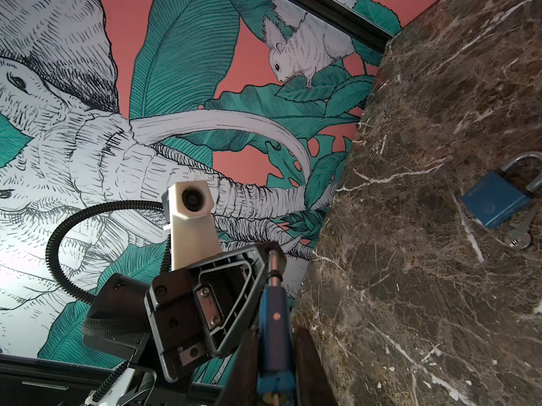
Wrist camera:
Does the camera see the shackle near (272, 270) at a greater distance than the key near (518, 237)? Return a boolean.
false
Tell me whether the surface at (345, 317) is closer to the camera than the surface at (134, 149). Return a boolean.
true
Hey, which is nearer the camera, the surface at (144, 276) or the surface at (130, 287)?
the surface at (130, 287)
Which is at less depth: the surface at (142, 158) or the surface at (412, 167)?
the surface at (412, 167)
How far into the scene is the surface at (2, 44), counting from the camera?
471 mm
